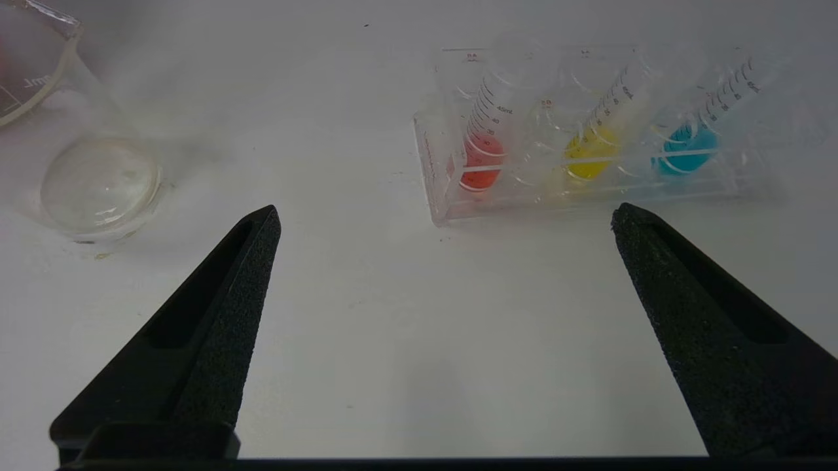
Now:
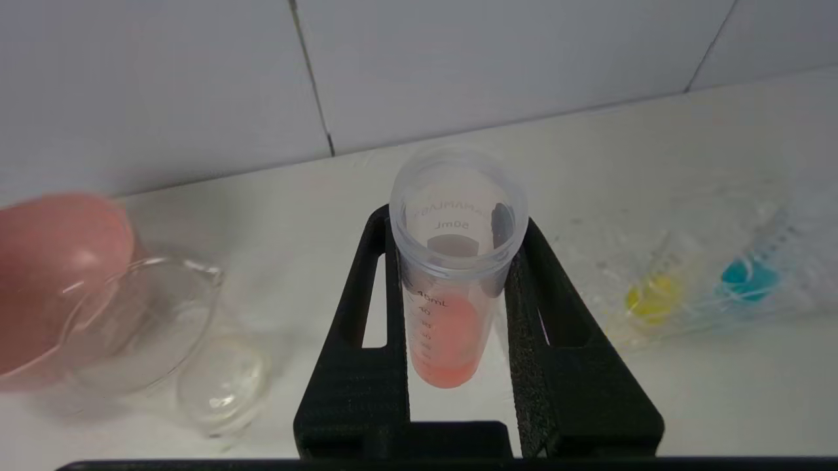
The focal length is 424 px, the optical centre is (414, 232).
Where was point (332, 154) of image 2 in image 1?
out of view
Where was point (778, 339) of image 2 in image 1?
[700, 207]
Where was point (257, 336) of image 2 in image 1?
[148, 143]
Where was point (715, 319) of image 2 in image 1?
[648, 182]
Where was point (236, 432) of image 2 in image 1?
[114, 241]
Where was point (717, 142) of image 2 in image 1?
[693, 9]
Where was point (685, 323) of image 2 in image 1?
[618, 182]
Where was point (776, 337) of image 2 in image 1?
[699, 205]
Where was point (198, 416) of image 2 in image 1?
[70, 221]
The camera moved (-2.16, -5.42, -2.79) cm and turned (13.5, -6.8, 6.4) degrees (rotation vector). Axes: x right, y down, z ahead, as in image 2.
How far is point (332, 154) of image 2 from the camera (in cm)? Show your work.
Same point in image 1: out of view, so can't triangulate
Estimated depth ≈ 44.2 cm
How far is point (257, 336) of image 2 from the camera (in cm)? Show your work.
Same point in image 1: (148, 143)
Lens distortion: small
Corrected for the turn = (148, 143) rotated by (-13.5, 6.8, -6.4) degrees = (214, 272)
Disparity in y = 272 - 336 = -64 px
Pixels from centre = 272 - 232 = 40 px
Depth = (focal length · move down - pixels from centre · move ahead) / disparity = (424 · (-5.42) - 40 · (-2.79)) / (-64) = (-2298.08 - (-111.6)) / (-64) = -2186.48 / (-64) = 34.2 cm
